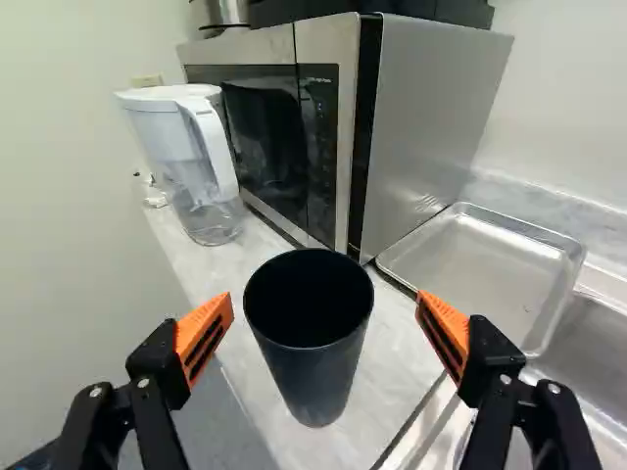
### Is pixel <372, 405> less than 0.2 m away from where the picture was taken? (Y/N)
N

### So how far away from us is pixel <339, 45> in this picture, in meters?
around 0.199 m

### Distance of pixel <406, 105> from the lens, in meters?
around 0.259 m

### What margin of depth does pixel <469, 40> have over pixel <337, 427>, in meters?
around 0.050 m

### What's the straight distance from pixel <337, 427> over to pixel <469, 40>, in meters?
around 0.472 m

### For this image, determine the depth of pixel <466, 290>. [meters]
around 0.366 m

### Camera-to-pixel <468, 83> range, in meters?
around 0.332 m

